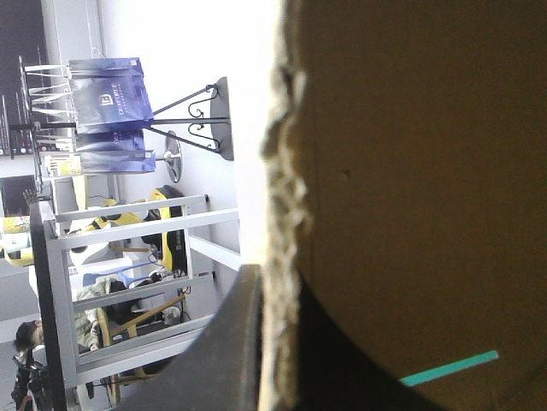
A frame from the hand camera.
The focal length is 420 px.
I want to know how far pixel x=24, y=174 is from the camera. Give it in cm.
~349.8cm
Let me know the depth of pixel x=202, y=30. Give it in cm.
~268.7cm
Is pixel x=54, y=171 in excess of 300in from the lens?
no
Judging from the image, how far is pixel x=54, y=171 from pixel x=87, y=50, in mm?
~1744mm
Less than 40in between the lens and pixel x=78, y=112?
no
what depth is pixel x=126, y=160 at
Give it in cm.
~261.9cm
